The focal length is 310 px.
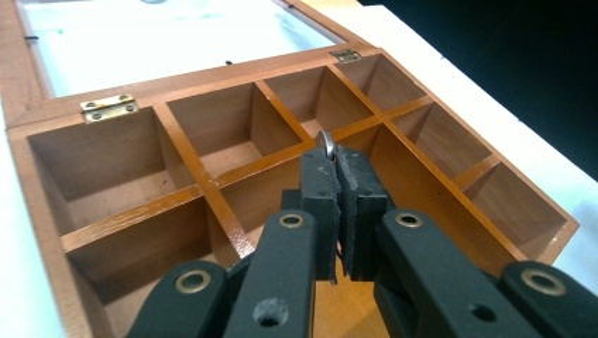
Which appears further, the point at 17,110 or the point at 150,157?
the point at 150,157

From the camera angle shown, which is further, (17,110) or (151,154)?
(151,154)

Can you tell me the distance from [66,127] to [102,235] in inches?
2.49

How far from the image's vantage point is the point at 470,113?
33.7 cm

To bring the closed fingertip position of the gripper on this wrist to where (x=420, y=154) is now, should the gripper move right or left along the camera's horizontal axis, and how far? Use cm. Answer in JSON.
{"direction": "right", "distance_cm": 6.9}

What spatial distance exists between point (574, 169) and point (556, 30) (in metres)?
0.647

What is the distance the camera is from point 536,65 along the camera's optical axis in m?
0.810

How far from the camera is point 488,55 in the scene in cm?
90.1

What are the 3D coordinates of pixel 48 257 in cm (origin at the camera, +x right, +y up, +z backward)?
(-9.2, -3.2, -11.2)

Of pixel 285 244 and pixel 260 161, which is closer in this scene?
pixel 285 244

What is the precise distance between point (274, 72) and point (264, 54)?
0.371ft

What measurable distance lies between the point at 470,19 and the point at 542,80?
10.65 inches

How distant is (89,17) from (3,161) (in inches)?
6.67

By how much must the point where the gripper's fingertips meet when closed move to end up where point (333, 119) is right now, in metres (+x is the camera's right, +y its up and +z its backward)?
(0.018, 0.042, -0.134)

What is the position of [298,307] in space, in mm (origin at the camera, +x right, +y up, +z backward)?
(0, -23, -50)

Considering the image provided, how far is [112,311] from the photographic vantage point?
0.483ft

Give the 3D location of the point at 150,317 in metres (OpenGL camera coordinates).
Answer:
(-0.025, -0.025, -0.051)

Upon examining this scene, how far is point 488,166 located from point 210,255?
18.9 centimetres

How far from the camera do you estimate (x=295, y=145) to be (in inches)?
6.87

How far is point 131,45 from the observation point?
0.897ft

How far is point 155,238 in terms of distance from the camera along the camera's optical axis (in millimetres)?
145

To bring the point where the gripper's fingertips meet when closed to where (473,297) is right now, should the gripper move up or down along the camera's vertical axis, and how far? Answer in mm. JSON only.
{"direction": "down", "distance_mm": 20}

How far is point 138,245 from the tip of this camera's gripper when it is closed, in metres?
0.095

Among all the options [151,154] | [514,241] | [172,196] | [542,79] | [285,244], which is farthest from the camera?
[542,79]

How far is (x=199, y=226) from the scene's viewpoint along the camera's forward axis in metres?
0.162

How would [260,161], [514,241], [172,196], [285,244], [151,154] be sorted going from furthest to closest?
1. [514,241]
2. [151,154]
3. [260,161]
4. [172,196]
5. [285,244]

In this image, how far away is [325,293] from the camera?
18.0cm
